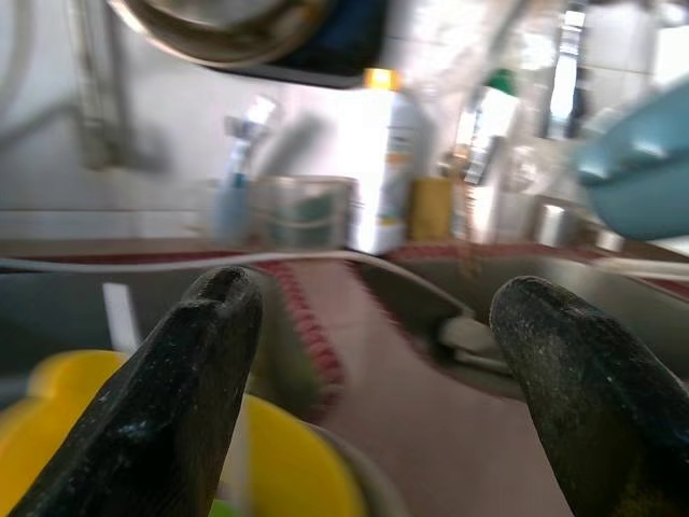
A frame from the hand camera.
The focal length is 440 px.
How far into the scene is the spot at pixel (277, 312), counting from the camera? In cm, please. Approximately 47.4 cm.
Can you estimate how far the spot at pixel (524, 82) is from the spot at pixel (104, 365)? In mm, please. Looks like 563 mm.
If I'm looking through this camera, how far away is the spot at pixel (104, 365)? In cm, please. I'd say 17.5 cm.
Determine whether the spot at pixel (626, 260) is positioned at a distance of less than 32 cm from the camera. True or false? False.
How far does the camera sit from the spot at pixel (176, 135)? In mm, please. That's 533 mm.
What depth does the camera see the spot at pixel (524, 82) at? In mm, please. Estimated at 552 mm.
